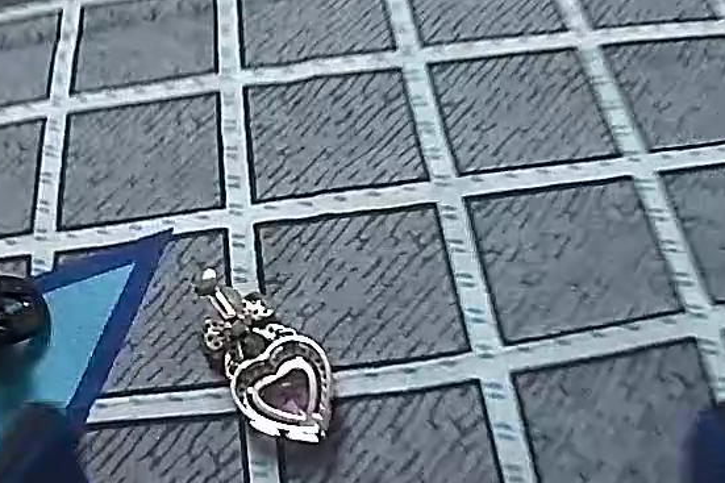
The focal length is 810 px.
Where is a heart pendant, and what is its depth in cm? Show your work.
Location: (280, 378)
Edge pixels: (223, 379), (308, 335)
Size in the image = √((308 - 223)² + (379 - 335)²) = 96 px
True size ≈ 1.7 cm
Distance = focal length · true size / size in the image = 810 · 1.7 / 96 = 14.3 cm
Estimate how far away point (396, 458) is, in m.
0.133
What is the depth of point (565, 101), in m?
0.180
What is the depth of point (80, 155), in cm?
17.4
